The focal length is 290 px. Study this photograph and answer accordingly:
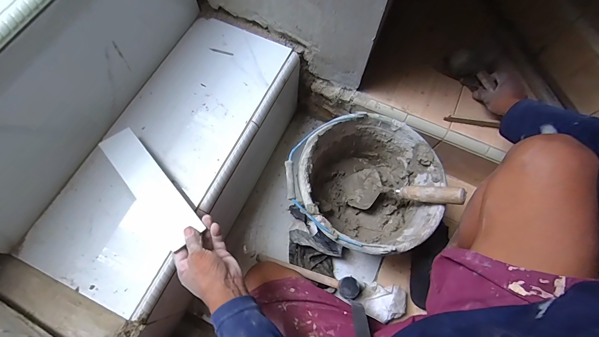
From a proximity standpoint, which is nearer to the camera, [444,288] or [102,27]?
[444,288]

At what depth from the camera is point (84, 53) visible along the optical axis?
61.4 cm

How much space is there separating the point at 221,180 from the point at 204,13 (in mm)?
410

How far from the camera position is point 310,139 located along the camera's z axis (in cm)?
61.8

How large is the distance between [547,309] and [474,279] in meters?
0.186

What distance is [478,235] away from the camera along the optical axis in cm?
44.1

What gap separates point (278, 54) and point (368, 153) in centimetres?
31.9

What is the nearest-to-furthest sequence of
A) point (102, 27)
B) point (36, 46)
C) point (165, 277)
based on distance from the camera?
point (165, 277), point (36, 46), point (102, 27)

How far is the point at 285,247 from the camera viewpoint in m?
0.740

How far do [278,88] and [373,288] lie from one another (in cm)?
50.9

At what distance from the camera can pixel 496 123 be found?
68.0 centimetres

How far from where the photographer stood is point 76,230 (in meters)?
0.513

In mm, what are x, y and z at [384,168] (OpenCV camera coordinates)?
(214, -1, 741)

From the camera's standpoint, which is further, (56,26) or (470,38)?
(470,38)

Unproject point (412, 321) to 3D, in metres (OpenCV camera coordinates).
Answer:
(0.163, 0.221, 0.426)

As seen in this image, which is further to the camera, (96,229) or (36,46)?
(36,46)

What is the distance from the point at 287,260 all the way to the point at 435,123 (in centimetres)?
49.0

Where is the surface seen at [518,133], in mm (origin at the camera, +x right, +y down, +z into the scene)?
(405, -64, 543)

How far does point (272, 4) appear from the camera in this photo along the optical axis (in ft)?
1.972

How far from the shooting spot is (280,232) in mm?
756

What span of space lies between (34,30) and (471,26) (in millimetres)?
970

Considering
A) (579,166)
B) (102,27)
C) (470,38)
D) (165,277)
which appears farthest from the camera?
(470,38)

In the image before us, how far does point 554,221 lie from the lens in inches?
14.53
